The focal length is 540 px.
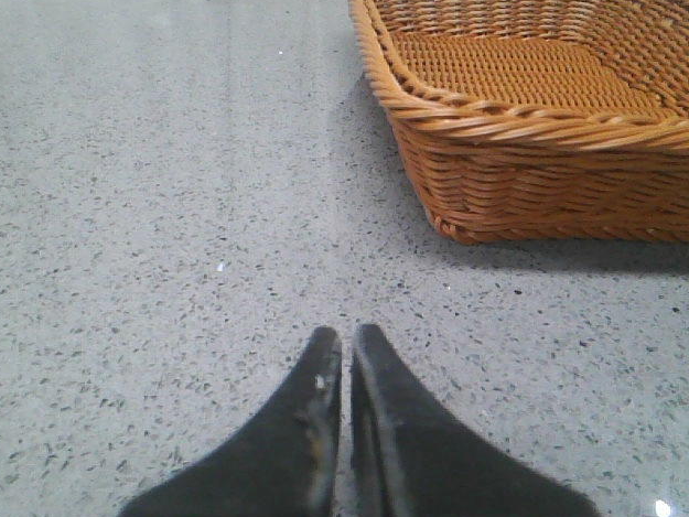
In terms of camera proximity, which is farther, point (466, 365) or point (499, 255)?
point (499, 255)

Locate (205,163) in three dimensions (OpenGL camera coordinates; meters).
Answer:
(-0.069, 0.047, -0.271)

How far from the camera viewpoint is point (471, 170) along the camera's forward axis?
191 mm

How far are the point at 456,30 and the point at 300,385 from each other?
1.392ft

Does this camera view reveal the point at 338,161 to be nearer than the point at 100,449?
No

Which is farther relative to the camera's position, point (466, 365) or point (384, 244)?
point (384, 244)

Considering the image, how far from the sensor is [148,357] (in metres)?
0.17

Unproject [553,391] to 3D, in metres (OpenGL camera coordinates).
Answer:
(0.065, -0.041, -0.170)

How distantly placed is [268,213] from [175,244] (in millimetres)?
42

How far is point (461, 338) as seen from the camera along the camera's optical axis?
186 mm

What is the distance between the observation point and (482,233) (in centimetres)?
22.1

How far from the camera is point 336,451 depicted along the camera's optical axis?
66 millimetres

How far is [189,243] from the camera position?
0.22 meters

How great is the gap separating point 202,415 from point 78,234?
0.346 ft

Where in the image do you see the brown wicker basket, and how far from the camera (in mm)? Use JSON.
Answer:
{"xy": [523, 159], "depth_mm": 179}

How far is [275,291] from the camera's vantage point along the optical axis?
0.651 ft

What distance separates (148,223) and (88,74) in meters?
0.19

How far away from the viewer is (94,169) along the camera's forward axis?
259 mm
